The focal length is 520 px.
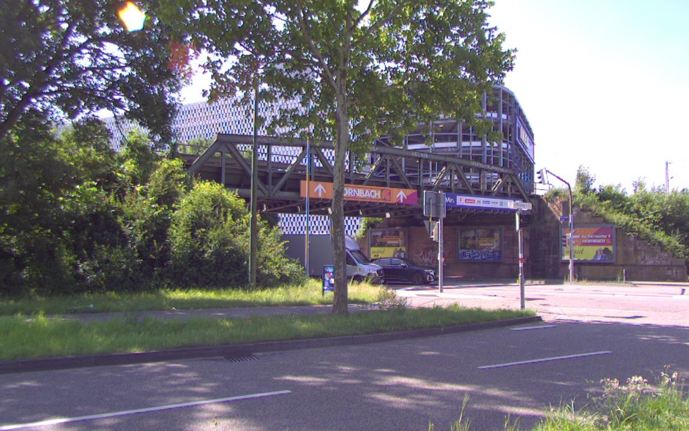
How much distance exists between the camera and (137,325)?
10812 millimetres

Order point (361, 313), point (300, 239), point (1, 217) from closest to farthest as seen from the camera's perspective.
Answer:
point (361, 313) → point (1, 217) → point (300, 239)

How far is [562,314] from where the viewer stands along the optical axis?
49.3 feet

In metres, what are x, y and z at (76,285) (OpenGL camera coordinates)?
(-9.50, -2.38, -18.41)

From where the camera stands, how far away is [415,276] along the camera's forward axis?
31863 millimetres

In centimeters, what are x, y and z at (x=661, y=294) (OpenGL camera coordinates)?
(1366, -327, -2261)

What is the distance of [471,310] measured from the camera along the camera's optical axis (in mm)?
12939

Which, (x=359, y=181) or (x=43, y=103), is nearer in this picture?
(x=43, y=103)

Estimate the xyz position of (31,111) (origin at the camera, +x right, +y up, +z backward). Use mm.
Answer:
(-11588, 3699, -19482)

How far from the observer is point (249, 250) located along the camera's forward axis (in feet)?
66.6

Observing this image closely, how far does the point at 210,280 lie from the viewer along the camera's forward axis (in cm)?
2054

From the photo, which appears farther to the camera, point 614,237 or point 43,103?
point 614,237

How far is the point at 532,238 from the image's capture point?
4281cm

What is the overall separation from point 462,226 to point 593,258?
10346 millimetres

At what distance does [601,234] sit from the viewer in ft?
133

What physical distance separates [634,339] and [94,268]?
16.7m

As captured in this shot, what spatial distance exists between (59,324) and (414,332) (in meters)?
7.10

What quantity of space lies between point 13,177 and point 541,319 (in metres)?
14.5

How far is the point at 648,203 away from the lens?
42.3 meters

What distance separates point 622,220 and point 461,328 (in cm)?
3435

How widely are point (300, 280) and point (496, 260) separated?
81.9 feet

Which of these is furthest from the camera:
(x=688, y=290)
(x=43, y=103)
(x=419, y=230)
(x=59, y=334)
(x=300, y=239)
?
(x=419, y=230)
